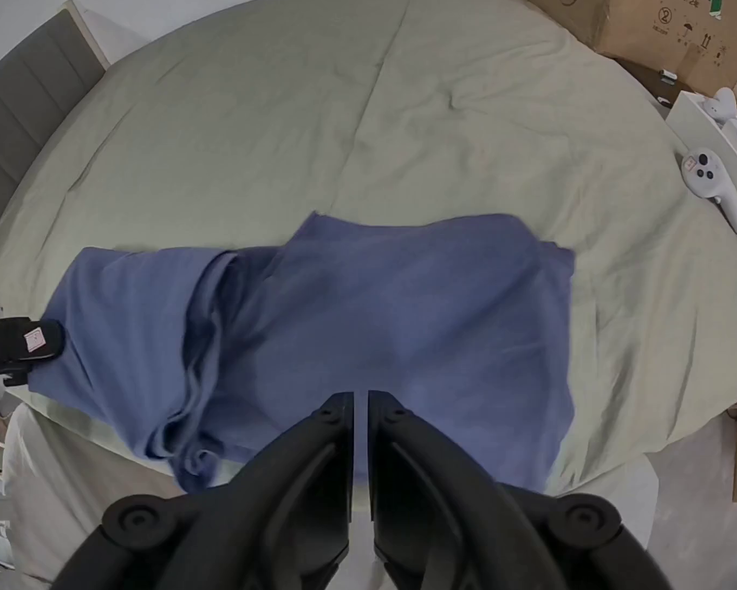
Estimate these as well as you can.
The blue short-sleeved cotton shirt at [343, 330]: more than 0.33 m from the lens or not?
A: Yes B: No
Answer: B
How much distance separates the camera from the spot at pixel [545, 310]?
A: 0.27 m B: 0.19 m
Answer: B
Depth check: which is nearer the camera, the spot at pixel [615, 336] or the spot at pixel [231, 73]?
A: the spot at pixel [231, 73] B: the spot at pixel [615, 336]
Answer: B
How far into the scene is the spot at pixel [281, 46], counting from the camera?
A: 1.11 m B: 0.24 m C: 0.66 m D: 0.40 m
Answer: D
